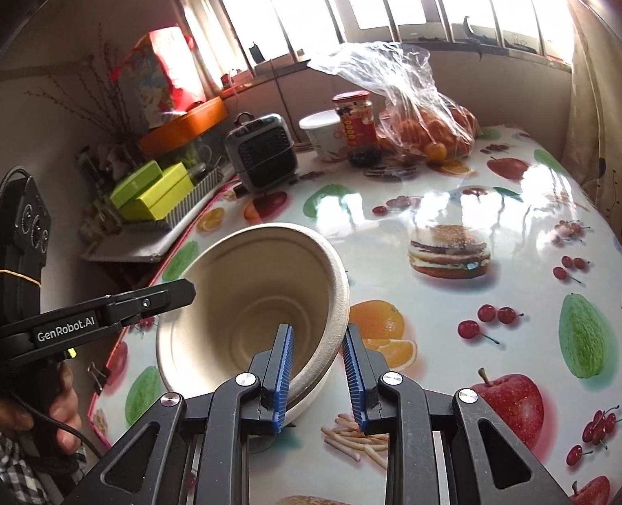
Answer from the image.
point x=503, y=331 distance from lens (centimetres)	16.3
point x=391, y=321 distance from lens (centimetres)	21.2
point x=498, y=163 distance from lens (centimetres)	33.6
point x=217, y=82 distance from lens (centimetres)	65.1
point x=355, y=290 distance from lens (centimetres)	24.8
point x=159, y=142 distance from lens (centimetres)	60.6
